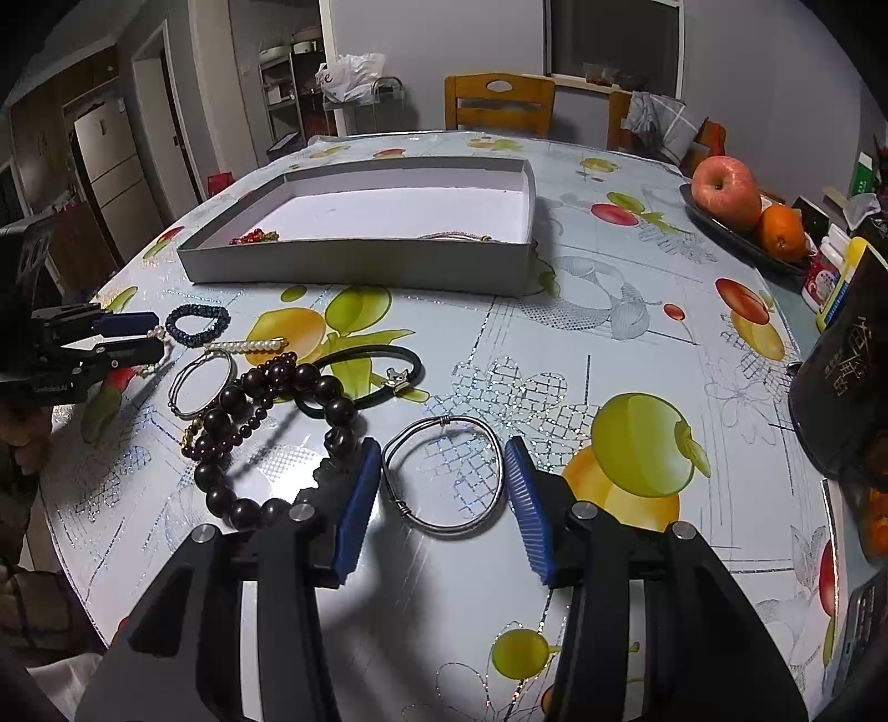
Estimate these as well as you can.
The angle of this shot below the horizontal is 48°.
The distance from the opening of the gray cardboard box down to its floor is 3.5 centimetres.
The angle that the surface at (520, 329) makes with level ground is 0°.
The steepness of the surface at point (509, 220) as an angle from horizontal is 1°.
